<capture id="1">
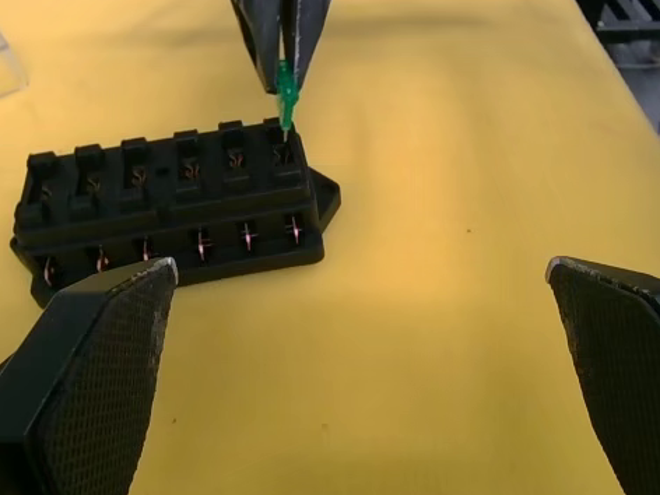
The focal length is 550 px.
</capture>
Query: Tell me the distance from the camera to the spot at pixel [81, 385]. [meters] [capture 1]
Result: 0.064 m
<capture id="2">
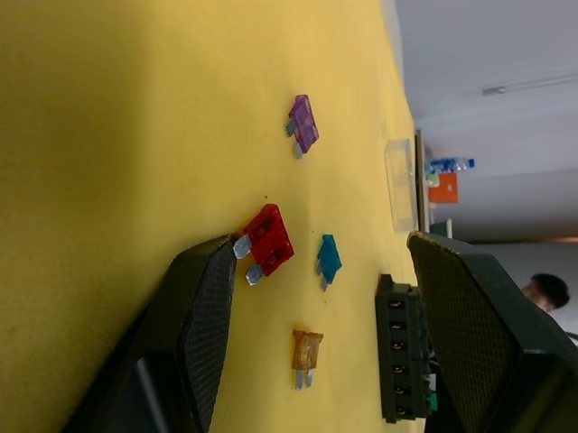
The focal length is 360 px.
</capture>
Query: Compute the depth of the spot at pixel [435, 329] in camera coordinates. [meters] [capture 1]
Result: 0.159 m
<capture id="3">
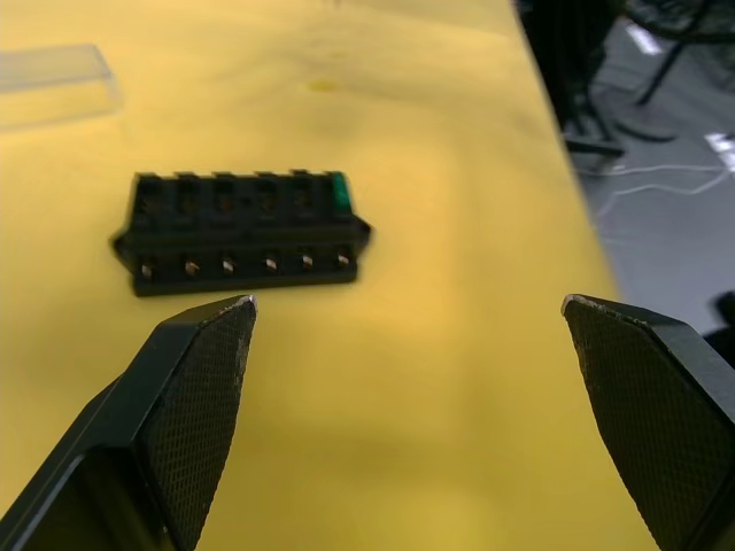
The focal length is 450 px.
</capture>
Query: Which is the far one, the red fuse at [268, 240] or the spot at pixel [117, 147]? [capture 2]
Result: the red fuse at [268, 240]
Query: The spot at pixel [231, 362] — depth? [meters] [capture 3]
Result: 0.086 m
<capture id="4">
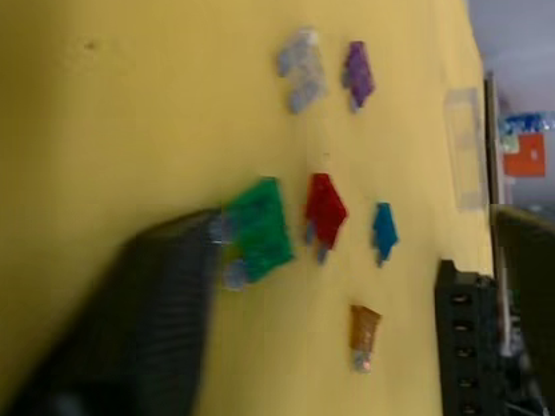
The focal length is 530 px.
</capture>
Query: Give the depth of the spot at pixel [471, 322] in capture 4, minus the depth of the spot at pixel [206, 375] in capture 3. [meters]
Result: 0.211 m
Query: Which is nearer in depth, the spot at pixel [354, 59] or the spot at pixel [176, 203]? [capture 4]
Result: the spot at pixel [176, 203]
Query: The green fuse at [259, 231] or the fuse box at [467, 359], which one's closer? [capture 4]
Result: the green fuse
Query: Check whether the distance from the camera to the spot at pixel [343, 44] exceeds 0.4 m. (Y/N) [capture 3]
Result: N
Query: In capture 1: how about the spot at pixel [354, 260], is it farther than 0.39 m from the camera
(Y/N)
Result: N
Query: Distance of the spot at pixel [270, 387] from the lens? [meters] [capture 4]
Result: 0.119 m
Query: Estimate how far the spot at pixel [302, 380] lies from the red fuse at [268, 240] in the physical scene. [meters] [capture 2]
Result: 0.061 m
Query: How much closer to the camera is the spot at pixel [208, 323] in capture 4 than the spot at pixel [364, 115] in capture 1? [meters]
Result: 0.131 m
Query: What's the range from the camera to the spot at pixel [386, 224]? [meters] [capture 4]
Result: 0.203 m
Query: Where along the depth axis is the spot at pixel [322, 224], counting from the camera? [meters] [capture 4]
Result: 0.147 m
